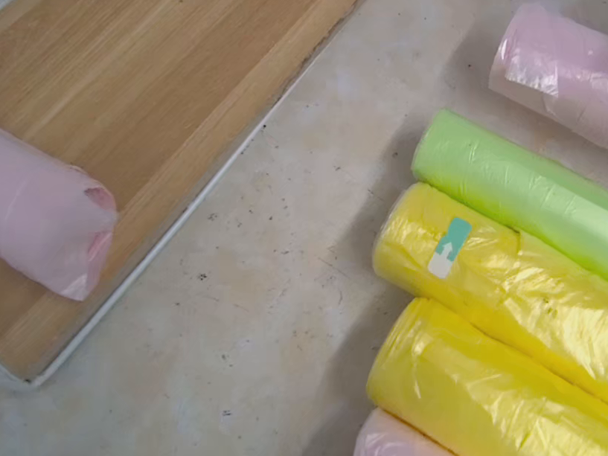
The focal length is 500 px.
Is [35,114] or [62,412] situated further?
[35,114]

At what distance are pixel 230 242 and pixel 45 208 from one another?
0.267 ft

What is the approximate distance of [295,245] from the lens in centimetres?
28.6

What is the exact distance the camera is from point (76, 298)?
28.1cm

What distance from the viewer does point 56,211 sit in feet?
0.87

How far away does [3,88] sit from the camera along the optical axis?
0.35m

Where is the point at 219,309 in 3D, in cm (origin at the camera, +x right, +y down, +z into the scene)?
(-3.9, 4.0, 28.1)

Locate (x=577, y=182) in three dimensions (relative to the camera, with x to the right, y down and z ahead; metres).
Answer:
(0.131, -0.020, 0.217)

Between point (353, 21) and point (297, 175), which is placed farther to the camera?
point (353, 21)

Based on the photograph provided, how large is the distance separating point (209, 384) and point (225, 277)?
0.168 ft

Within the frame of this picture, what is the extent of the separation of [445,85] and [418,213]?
0.12 metres

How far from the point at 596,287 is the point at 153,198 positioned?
0.23 m

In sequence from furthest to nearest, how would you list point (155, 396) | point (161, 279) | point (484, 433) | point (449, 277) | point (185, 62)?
point (185, 62), point (161, 279), point (155, 396), point (449, 277), point (484, 433)

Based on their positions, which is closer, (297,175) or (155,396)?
(155,396)

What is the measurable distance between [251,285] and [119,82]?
14.7 cm

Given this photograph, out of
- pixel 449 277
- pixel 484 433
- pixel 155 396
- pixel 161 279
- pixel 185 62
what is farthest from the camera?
pixel 185 62

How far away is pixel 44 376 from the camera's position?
0.935 feet

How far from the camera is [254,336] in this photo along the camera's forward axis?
272mm

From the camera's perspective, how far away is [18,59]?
0.36m

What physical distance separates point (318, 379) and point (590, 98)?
19.1cm

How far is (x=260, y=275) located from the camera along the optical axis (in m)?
0.28

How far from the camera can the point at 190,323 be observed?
11.10 inches

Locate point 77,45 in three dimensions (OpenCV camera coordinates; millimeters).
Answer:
(-132, -106, 356)
